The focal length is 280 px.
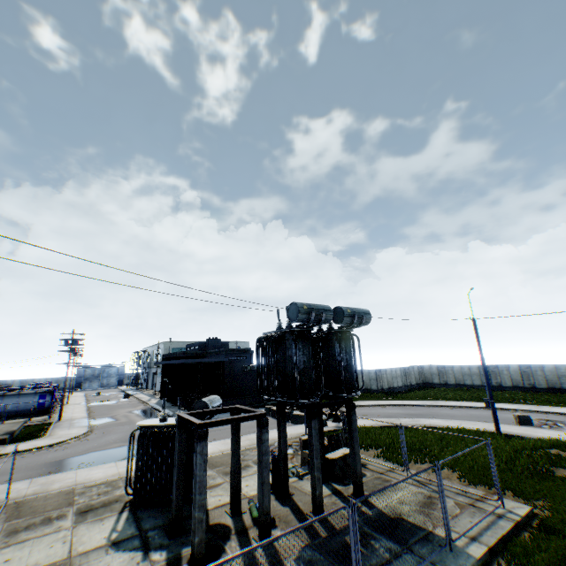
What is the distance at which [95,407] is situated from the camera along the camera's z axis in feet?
137

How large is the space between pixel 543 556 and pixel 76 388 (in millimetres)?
94411

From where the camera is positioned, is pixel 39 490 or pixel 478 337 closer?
pixel 39 490

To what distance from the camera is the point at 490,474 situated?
12289mm

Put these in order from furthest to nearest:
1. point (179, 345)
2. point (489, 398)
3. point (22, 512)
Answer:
point (179, 345) → point (489, 398) → point (22, 512)

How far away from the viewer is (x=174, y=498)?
951 centimetres

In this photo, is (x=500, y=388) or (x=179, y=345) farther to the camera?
(x=179, y=345)

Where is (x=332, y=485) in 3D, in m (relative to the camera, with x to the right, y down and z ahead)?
(2.18, 8.85, 12.34)

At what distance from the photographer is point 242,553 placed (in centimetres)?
498

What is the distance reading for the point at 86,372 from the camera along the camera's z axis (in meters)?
77.6

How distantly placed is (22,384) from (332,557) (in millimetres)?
92281

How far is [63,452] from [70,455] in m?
1.47

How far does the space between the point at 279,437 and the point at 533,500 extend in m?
9.75

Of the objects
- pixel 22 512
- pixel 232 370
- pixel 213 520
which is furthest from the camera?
pixel 232 370

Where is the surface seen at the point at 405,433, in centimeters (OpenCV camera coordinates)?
(839, 1032, 1938)

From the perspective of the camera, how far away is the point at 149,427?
12.2m

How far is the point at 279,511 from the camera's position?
10453mm

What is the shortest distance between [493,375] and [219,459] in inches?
1616

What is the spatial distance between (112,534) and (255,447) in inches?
387

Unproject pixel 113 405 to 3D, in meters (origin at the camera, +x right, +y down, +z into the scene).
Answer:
(-25.64, 18.54, 42.84)

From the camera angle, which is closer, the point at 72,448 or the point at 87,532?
the point at 87,532

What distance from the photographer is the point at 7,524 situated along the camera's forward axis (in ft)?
34.0

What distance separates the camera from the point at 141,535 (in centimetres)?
935
